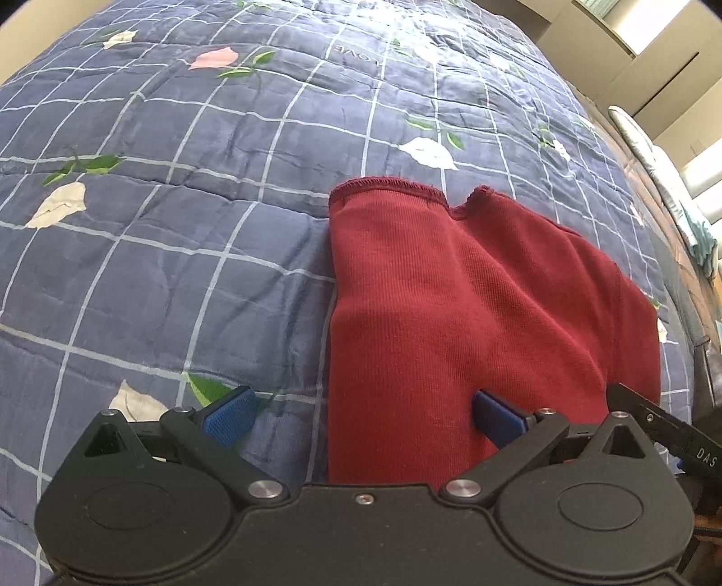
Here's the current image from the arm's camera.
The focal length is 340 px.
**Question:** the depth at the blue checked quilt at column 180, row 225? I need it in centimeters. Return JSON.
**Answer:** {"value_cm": 17.1}

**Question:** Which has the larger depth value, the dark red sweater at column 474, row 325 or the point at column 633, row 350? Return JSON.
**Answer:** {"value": "point at column 633, row 350"}

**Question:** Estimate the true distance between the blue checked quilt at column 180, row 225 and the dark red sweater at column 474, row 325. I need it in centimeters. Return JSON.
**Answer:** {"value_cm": 16.8}

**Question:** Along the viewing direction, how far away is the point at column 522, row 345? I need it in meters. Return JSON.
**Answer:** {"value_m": 0.159}

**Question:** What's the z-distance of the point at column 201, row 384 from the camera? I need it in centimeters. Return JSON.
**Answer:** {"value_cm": 14.4}

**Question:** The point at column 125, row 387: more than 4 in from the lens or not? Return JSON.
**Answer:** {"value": true}

